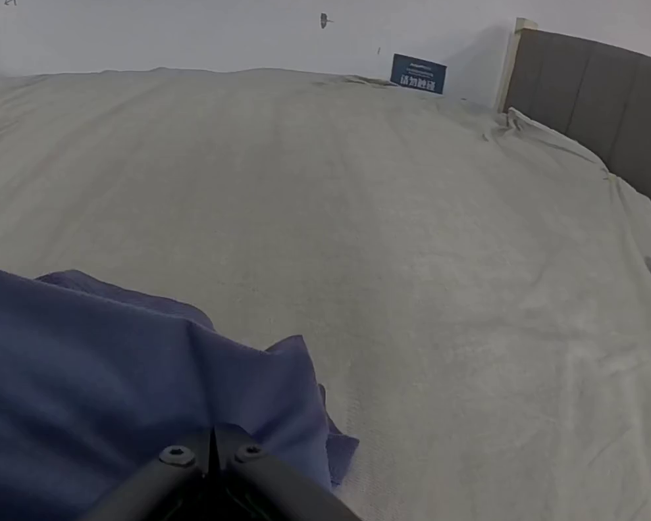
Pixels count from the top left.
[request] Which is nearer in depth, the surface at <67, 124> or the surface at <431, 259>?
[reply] The surface at <431, 259>.
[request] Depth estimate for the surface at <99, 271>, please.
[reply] 7.2 inches.
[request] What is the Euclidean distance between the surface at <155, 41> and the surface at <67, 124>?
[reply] 28.5 inches.
